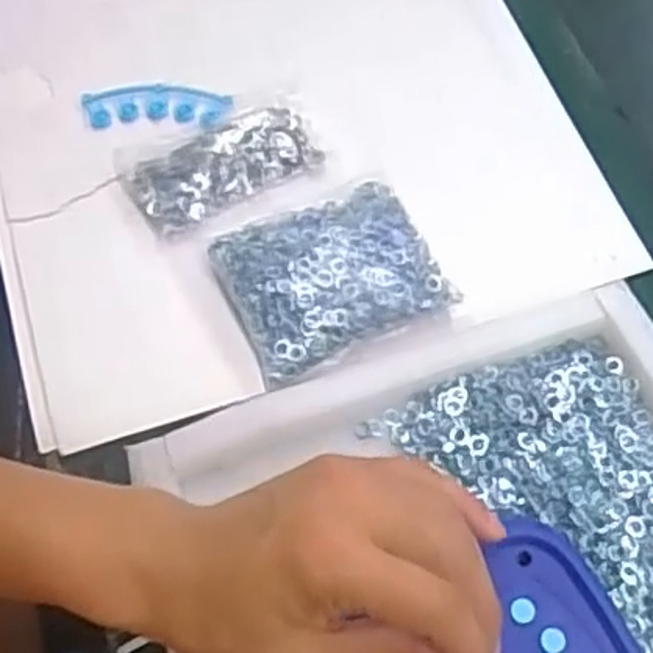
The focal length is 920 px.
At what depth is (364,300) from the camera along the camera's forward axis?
53.2 centimetres

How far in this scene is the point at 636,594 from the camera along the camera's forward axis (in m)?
0.45

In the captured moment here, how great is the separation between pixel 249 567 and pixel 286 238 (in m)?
0.24

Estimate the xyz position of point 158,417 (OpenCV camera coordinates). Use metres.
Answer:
(-0.092, 0.051, 0.525)

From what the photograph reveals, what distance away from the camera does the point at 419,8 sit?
0.68 m

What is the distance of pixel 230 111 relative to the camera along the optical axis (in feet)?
2.06

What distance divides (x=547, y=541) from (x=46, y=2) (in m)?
0.55

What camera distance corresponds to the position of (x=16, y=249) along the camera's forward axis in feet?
1.95

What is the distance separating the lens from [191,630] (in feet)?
1.21

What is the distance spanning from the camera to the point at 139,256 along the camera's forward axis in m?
0.59

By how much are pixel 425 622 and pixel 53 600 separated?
16.0 centimetres

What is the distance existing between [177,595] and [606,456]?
0.23 m

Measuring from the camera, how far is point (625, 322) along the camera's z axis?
1.658ft

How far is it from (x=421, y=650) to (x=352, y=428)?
15.2 centimetres

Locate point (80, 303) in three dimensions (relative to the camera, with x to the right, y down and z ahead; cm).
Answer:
(-14.8, -1.4, 57.5)

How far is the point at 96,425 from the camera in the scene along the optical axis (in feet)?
1.74

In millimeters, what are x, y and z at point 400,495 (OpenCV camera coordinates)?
(31, 69, 377)
